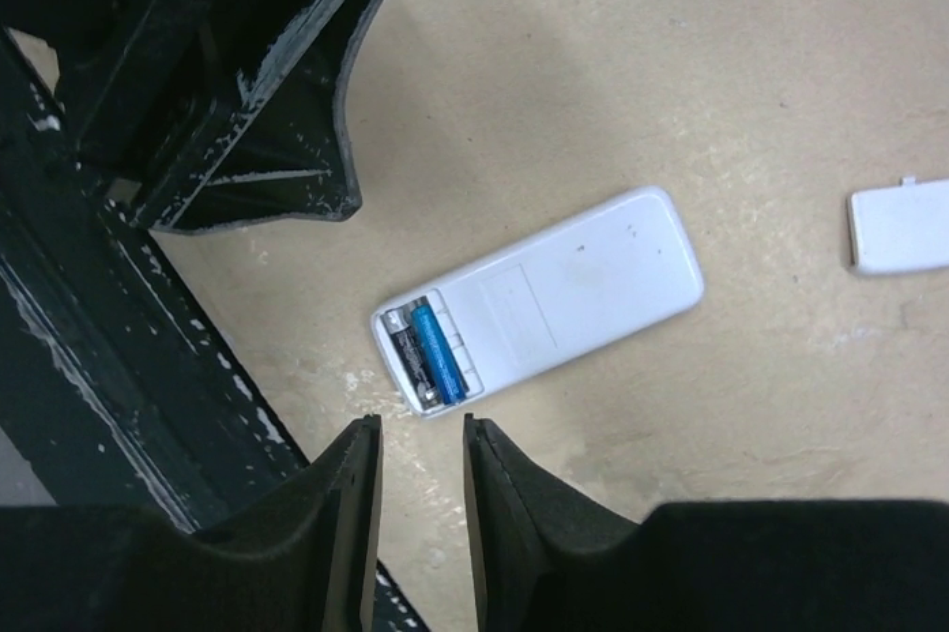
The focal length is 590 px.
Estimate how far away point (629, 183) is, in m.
0.249
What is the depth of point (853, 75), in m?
0.237
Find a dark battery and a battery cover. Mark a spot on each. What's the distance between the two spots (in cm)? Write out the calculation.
Dark battery: at (409, 361), depth ≈ 25.2 cm
Battery cover: at (917, 224), depth ≈ 23.8 cm
Offset across the image ≈ 21.5 cm
Depth offset = 25.2 - 23.8 = 1.4 cm
Straight-line distance = √(offset across the image² + depth offset²) = √(21.5² + 1.4²) = 21.5 cm
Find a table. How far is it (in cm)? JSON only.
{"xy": [730, 414], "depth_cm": 25.9}
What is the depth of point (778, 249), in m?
0.248
